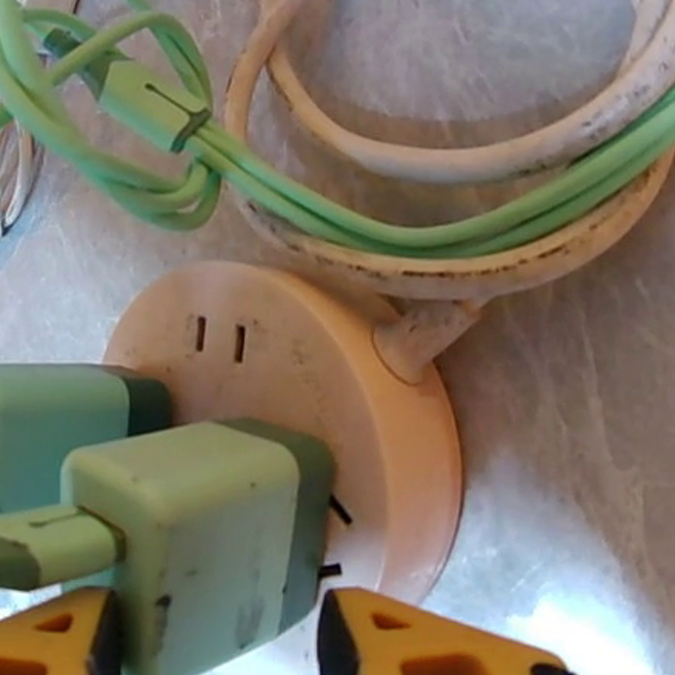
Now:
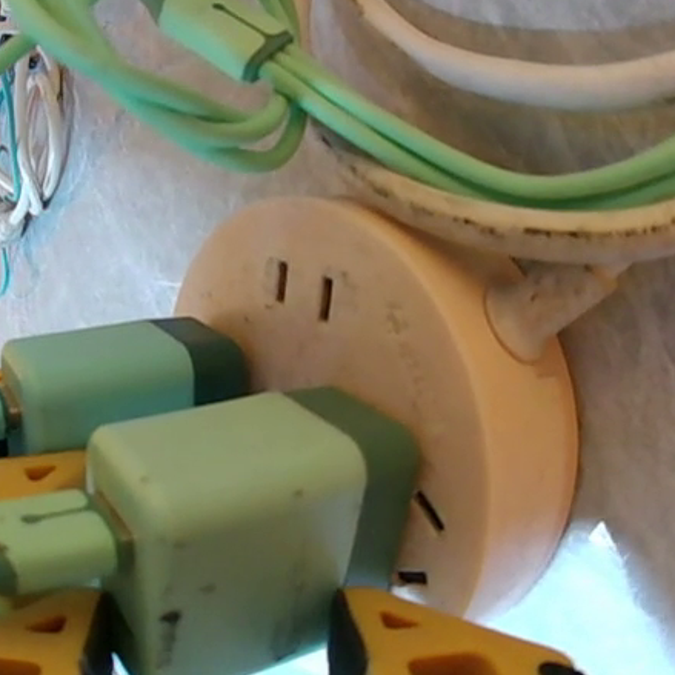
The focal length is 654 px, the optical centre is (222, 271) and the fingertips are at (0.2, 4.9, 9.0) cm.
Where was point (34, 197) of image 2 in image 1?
out of view
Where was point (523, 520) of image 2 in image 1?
[419, 513]
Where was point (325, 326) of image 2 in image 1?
[239, 366]
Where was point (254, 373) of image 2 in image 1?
[177, 412]
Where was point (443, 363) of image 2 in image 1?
[341, 378]
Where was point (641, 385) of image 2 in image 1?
[515, 398]
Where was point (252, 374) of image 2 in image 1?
[176, 413]
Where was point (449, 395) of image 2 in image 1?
[348, 411]
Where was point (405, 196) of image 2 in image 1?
[311, 249]
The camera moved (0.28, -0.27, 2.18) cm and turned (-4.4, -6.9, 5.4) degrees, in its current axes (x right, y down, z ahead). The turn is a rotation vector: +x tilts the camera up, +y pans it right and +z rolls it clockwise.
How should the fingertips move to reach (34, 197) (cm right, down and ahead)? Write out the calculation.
Match in image 1: out of view, so can't triangulate
Estimated depth ≈ 32.1 cm
Right of the camera ≈ -9.6 cm
Down from the camera ≈ -3.7 cm
Offset = (right, down, depth) - fingertips = (-9.6, -3.7, 32.1) - (0.2, 4.9, 9.0) = (-9.8, -8.6, 23.1) cm
Would closing now pinch that exact spot? no
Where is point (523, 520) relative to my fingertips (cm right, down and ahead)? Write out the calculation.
Match in image 1: (419, 513)
Lens distortion: too large to triangulate
Estimated depth ≈ 8.8 cm
Right of the camera ≈ 4.7 cm
Down from the camera ≈ 3.9 cm
Offset = (right, down, depth) - fingertips = (4.7, 3.9, 8.8) - (0.2, 4.9, 9.0) = (4.5, -1.0, -0.2) cm
Would closing now pinch that exact spot? maybe
